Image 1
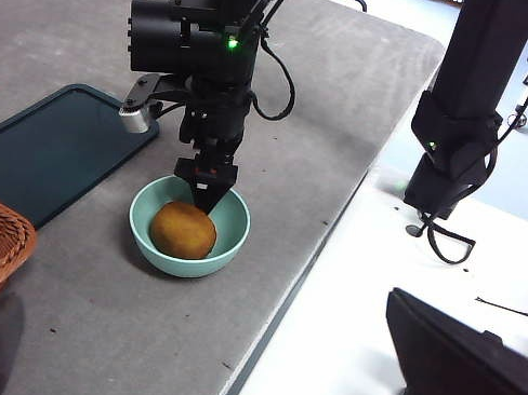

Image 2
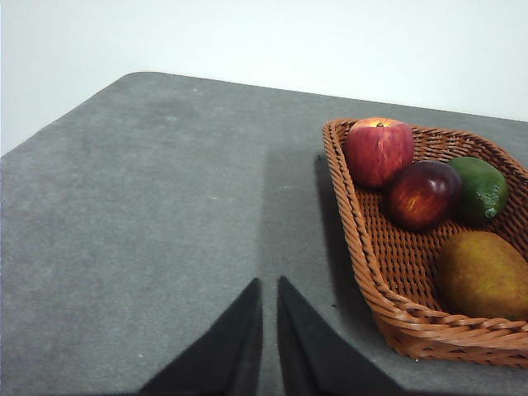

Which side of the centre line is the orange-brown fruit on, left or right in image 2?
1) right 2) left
1
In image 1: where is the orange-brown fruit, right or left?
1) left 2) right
1
